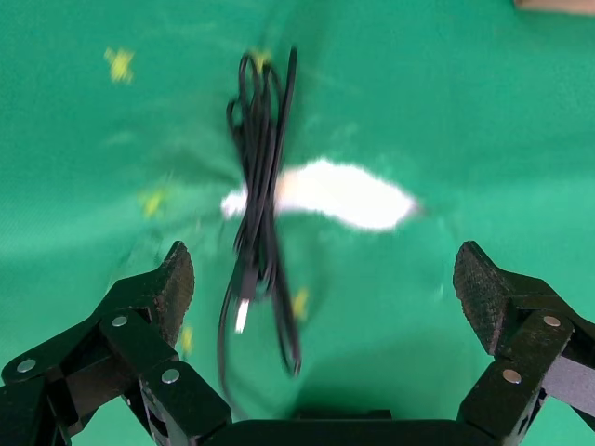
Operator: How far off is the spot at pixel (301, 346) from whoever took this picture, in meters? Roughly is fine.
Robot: It's about 0.22m away.
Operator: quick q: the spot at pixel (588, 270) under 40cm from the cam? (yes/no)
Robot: yes
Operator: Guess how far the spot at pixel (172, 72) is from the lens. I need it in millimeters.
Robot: Approximately 204mm.
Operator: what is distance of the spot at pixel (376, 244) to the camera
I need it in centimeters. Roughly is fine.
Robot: Roughly 22cm from the viewpoint.
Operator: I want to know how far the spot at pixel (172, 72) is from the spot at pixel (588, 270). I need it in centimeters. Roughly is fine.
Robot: Approximately 26cm.
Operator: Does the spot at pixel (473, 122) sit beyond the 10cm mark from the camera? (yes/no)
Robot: yes
